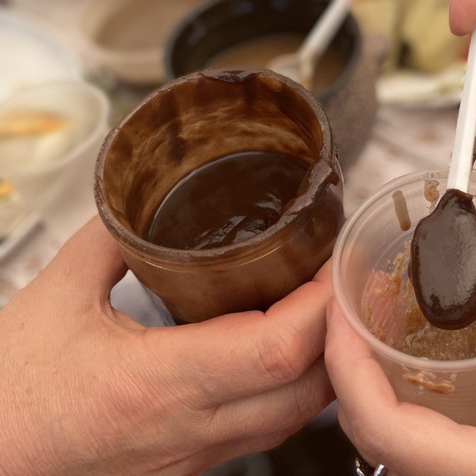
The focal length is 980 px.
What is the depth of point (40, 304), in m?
0.411
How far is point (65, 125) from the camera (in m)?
0.532
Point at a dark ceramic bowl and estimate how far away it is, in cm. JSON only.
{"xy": [275, 20], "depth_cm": 53.0}
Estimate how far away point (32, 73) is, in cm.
61.3
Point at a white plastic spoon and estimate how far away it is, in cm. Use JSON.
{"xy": [457, 222], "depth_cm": 36.2}
